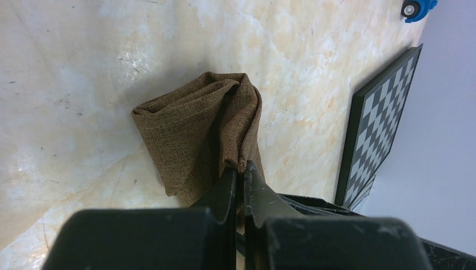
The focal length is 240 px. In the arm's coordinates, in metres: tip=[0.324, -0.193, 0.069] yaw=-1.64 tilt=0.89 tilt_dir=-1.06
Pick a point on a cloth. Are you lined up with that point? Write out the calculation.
Cloth: pixel (197, 123)
Going straight down, the gripper lands at: (220, 155)
Offset right in the image ≈ -0.014 m
Offset up in the image ≈ 0.025 m
Image right, in the arm's axes = (cos(yaw), sin(yaw)) = (cos(-1.64), sin(-1.64)) = (-0.069, -0.998)
Image up, in the arm's axes = (-sin(yaw), cos(yaw)) = (0.998, -0.069)
Move = offset right × image right + offset up × image up = -0.014 × (-0.069, -0.998) + 0.025 × (0.998, -0.069) = (0.026, 0.012) m
New position = tip + move = (0.324, -0.193) + (0.026, 0.012) = (0.350, -0.181) m
Length of the move = √(0.026² + 0.012²) = 0.029 m
Lined up (within 0.02 m)? 0.029 ≥ 0.02, so no
